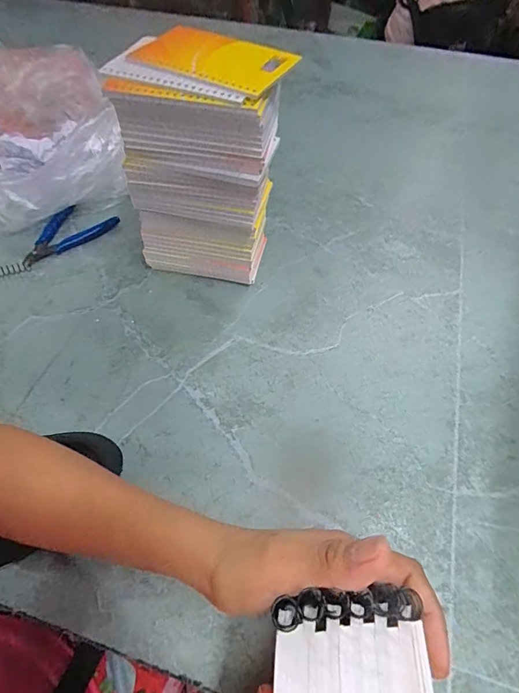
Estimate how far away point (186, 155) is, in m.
0.375
